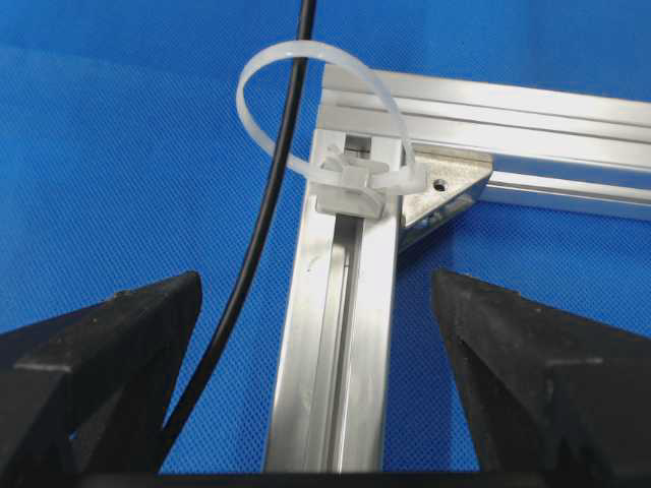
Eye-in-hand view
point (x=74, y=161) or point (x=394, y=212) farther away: point (x=74, y=161)
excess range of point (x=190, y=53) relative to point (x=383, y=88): 97 mm
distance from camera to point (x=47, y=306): 204 mm
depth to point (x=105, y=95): 243 mm
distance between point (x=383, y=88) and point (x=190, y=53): 123 mm
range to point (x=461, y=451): 188 mm
